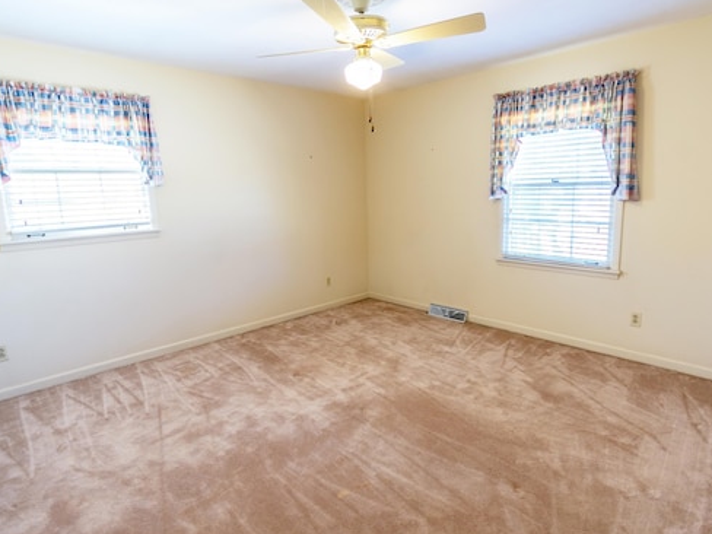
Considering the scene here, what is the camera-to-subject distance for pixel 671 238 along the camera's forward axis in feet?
10.0

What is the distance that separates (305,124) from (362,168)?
93cm

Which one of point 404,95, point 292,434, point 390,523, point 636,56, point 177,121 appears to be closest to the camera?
point 390,523

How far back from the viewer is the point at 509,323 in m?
4.09

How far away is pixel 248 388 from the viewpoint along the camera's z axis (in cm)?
310

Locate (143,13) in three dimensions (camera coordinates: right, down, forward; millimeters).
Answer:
(-1249, -1493, 2475)

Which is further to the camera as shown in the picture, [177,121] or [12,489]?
[177,121]

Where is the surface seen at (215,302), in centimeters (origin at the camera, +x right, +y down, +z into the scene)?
(-133, 33, 405)

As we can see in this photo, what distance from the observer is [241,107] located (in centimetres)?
397

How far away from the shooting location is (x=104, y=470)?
88.3 inches

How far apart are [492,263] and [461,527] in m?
2.72

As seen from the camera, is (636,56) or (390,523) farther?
(636,56)

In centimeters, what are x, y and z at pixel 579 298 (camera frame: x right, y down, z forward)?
(190, 26, 360)

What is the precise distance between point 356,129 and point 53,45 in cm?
294

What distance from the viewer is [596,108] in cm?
318

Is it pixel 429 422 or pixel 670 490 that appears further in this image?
pixel 429 422

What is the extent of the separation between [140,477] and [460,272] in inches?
128

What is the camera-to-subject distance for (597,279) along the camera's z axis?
3.48 meters

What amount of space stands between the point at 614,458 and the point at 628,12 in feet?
8.65

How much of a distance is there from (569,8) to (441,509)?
2874mm

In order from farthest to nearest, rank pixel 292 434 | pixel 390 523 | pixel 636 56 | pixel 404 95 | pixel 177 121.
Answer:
pixel 404 95 → pixel 177 121 → pixel 636 56 → pixel 292 434 → pixel 390 523

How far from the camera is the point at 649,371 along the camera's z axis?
3.17 m

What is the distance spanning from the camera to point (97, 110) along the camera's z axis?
3.13m
